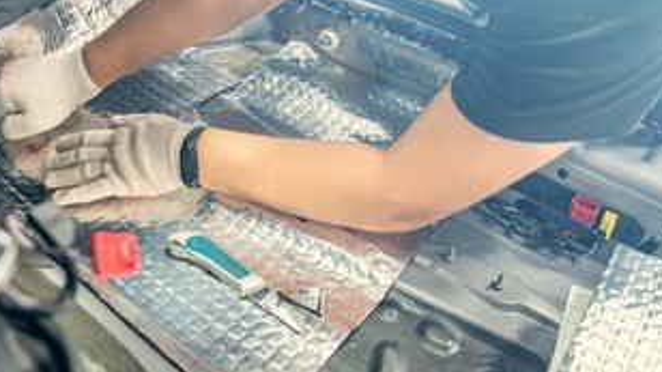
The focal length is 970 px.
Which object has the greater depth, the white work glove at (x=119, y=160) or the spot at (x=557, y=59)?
the white work glove at (x=119, y=160)

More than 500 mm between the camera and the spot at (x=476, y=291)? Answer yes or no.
yes

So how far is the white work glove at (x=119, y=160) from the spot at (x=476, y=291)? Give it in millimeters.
437 mm

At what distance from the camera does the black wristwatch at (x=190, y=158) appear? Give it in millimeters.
1107 mm

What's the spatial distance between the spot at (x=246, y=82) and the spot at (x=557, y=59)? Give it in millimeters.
591 mm

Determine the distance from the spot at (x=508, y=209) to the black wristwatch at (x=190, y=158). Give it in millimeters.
397 mm

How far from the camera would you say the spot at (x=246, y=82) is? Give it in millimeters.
1363 mm

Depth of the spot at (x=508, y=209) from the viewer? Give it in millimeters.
1197 mm

